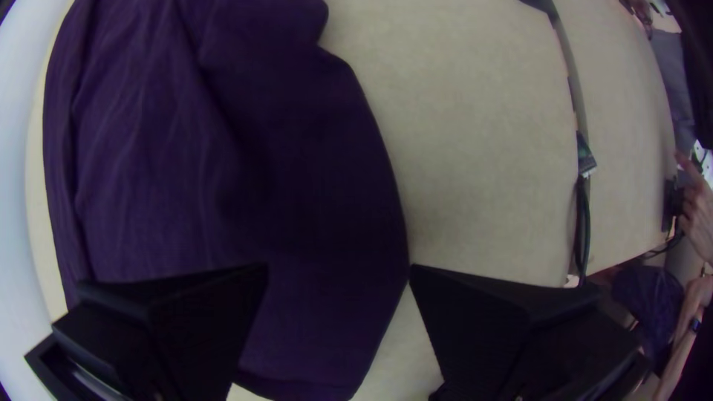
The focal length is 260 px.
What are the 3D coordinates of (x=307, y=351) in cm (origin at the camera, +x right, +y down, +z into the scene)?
(-2.1, 9.7, 15.0)

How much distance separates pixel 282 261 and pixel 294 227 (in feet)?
0.070

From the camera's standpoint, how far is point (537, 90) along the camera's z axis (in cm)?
12.7

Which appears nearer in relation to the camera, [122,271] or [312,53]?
[312,53]

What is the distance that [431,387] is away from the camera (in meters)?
0.154

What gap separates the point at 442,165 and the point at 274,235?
10.5 centimetres

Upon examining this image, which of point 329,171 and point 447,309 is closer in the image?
point 447,309

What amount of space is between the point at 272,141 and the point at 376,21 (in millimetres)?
102

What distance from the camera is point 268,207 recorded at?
142 mm

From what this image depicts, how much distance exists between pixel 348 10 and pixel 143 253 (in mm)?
228

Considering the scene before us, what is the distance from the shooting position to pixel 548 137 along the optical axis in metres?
0.130

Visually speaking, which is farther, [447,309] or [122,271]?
[122,271]

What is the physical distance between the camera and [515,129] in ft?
0.433

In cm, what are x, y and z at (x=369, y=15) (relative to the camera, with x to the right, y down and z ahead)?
(2.0, -12.2, 13.1)

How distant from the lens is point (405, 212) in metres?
0.143

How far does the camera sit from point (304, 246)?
14.3 cm

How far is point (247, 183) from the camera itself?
0.459 ft

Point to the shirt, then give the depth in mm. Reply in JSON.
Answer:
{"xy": [319, 163], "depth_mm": 139}
